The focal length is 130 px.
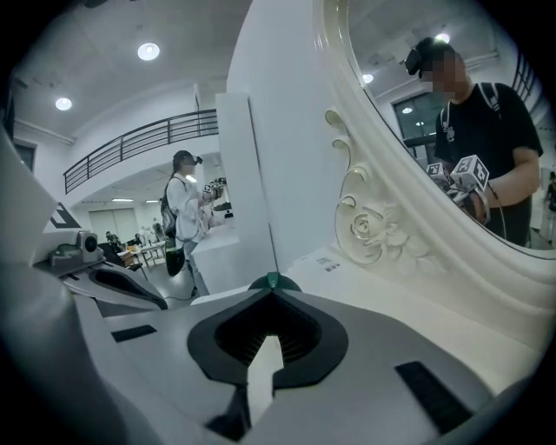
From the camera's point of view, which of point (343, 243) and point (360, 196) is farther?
point (343, 243)

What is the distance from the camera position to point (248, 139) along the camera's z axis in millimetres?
840

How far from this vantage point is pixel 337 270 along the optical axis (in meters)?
0.246

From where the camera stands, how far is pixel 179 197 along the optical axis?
930mm

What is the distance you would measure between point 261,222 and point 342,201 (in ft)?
2.467

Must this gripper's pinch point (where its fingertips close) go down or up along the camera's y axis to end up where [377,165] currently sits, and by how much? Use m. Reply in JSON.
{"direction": "up", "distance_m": 0.139}

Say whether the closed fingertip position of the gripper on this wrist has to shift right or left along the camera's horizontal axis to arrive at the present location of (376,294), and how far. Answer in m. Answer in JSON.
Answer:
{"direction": "right", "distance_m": 0.166}

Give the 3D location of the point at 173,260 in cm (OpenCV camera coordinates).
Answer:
(-103.1, 36.4, 108.8)

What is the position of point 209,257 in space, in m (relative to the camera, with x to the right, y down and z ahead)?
(-0.487, 0.247, 0.881)

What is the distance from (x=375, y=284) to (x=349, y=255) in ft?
0.276

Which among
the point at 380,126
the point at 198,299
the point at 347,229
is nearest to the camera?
the point at 380,126

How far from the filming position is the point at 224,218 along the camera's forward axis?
7.376 feet

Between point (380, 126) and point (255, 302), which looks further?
point (380, 126)

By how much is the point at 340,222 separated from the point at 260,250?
0.794m

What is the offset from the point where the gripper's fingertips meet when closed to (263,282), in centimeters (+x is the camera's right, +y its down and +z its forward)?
(-0.6, 0.5, 1.6)

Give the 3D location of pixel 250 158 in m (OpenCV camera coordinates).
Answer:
(-0.186, -0.463, 0.867)

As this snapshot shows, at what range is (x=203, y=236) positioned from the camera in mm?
1197

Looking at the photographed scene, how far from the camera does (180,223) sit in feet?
3.184

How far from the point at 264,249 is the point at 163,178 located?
4082 millimetres

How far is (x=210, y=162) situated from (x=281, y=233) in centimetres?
337.1

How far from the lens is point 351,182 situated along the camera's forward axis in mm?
219

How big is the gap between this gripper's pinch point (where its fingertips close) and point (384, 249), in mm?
201

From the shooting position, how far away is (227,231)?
4.307ft

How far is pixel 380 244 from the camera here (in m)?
0.186

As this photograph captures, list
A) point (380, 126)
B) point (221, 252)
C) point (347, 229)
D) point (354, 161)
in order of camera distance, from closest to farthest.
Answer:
point (380, 126), point (354, 161), point (347, 229), point (221, 252)

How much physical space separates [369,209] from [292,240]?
1.499 feet

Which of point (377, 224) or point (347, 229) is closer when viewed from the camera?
point (377, 224)
